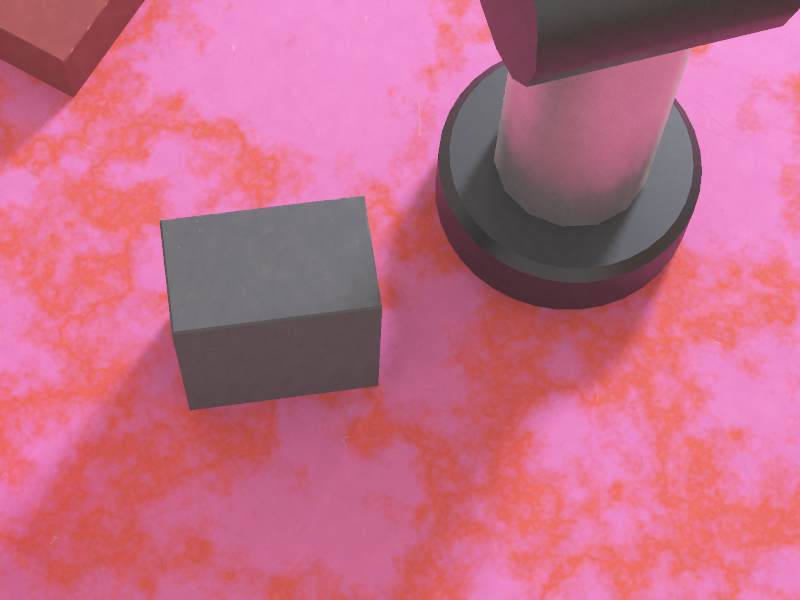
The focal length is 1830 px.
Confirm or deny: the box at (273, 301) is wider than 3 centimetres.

yep

